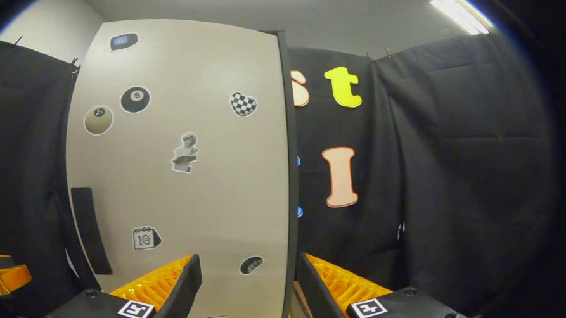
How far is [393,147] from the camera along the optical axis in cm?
91.9

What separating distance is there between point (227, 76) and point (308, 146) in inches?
25.20

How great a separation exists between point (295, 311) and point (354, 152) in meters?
0.81

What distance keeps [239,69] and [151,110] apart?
0.16 m

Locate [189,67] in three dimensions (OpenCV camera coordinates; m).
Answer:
(-0.137, -0.167, 0.263)

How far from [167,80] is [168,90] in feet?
0.06

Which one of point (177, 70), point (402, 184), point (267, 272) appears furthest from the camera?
point (402, 184)

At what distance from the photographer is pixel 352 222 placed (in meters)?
0.91

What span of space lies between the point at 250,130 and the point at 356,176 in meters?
0.76

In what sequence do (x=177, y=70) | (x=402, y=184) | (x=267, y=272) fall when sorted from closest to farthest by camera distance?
1. (x=177, y=70)
2. (x=267, y=272)
3. (x=402, y=184)

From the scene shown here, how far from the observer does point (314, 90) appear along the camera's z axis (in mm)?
949

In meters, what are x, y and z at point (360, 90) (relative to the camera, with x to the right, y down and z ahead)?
(0.439, -0.430, 1.013)

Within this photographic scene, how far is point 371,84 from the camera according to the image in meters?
1.03

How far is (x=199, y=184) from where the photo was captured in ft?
0.87

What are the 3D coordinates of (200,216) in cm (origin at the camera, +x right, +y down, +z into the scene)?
(-11.6, 9.4, 26.2)

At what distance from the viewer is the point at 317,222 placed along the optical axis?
2.849ft

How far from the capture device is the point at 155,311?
0.172ft

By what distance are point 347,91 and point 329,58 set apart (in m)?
0.25

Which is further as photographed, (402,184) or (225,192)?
(402,184)

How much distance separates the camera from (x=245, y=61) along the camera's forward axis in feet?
1.03

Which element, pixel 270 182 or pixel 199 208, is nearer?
pixel 199 208

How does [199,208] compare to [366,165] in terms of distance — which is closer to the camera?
[199,208]

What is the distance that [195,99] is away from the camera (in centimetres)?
26.8
